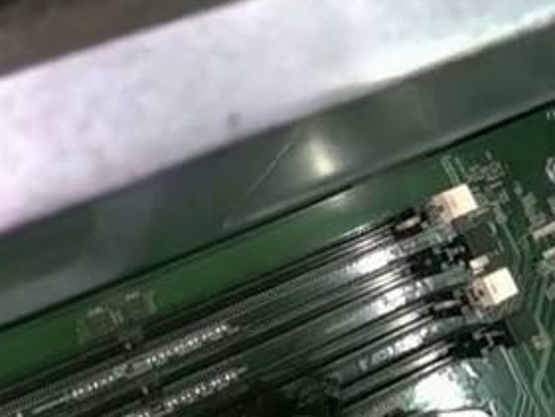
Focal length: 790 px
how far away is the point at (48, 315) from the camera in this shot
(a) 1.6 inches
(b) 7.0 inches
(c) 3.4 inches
b
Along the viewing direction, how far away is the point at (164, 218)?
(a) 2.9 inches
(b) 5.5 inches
b
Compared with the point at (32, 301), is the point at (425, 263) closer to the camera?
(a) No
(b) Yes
a
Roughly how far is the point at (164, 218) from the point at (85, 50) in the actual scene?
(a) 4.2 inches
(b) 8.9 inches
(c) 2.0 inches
a
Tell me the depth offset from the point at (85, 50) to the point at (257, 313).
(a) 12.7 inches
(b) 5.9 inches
b
